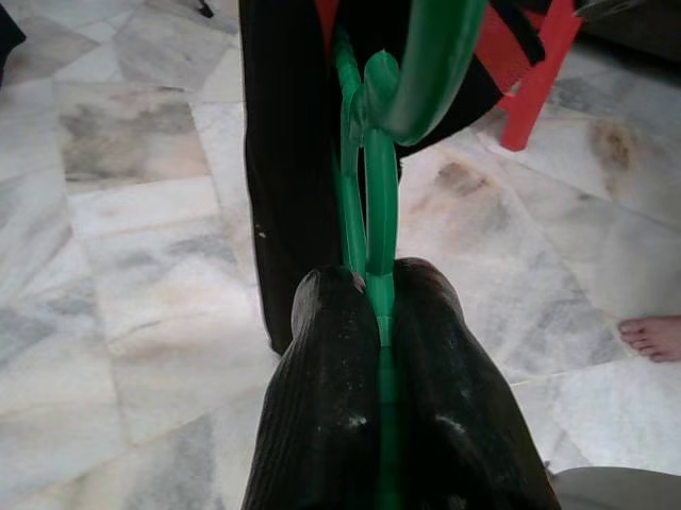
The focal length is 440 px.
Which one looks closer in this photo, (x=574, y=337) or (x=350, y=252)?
(x=350, y=252)

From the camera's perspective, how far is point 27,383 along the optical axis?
0.762m

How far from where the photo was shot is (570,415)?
785 millimetres

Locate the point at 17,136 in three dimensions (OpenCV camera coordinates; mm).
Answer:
(-771, -278, 1011)

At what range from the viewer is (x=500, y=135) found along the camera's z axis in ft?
3.653

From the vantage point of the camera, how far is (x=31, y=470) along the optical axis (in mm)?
704

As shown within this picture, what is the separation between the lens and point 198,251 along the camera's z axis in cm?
89.0

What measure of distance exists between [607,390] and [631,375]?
63 mm

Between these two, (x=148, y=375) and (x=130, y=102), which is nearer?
(x=148, y=375)

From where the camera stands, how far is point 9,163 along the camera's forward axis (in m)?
0.975

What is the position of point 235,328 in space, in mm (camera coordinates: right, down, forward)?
(-210, 142, 824)

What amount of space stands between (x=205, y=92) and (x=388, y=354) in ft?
3.813

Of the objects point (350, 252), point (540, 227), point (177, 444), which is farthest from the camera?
point (540, 227)

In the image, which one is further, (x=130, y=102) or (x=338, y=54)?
(x=130, y=102)

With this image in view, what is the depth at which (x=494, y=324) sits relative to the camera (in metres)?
0.869

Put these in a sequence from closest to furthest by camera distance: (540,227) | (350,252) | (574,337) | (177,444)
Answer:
(350,252) → (177,444) → (574,337) → (540,227)

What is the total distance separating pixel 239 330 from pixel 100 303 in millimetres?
278

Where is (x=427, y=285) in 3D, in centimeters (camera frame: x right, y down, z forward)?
(1.5, 0.6, 7.8)

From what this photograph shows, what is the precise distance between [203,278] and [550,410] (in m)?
0.703

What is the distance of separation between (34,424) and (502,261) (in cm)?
93.5

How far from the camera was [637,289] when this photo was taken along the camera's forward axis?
91.5 cm

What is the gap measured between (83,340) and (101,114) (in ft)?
1.876

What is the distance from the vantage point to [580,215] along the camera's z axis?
1.005 m
